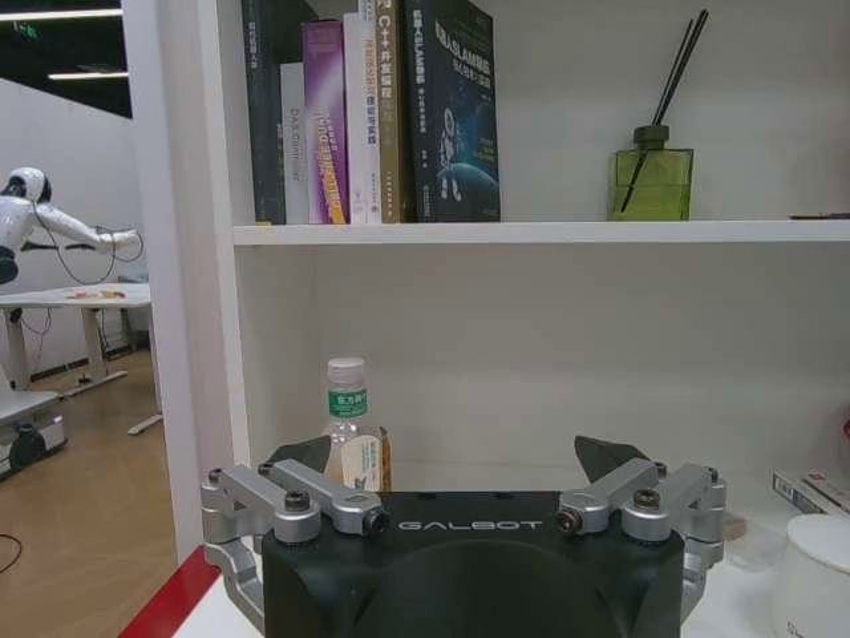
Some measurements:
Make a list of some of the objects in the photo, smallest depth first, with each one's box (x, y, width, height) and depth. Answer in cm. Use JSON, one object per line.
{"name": "white paper cup", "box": [772, 514, 78, 124], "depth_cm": 39.7}
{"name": "brown book", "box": [376, 0, 40, 223], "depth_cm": 51.3}
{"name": "white book", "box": [359, 0, 23, 223], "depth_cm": 51.3}
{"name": "white book", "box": [343, 13, 25, 212], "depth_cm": 51.9}
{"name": "purple book", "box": [303, 20, 46, 205], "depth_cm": 54.0}
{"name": "clear plastic bottle", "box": [324, 358, 60, 134], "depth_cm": 54.7}
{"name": "dark blue book", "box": [405, 0, 96, 222], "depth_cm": 56.1}
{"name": "white book", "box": [280, 62, 29, 163], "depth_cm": 56.4}
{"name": "green glass reed diffuser", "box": [610, 9, 99, 212], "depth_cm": 64.0}
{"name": "small white box", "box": [772, 471, 78, 46], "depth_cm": 65.5}

